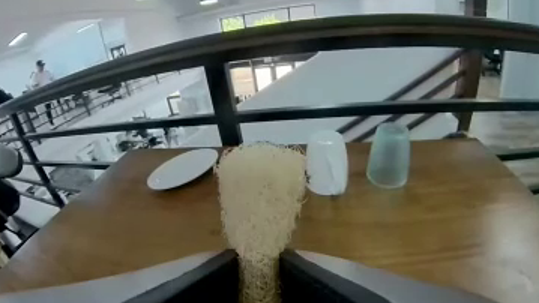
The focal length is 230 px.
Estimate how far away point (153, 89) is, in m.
4.572
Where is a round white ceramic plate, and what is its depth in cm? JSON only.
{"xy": [186, 167], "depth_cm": 51.8}
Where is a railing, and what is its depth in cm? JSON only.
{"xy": [383, 33], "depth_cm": 45.9}
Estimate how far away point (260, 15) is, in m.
5.048
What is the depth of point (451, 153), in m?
0.421
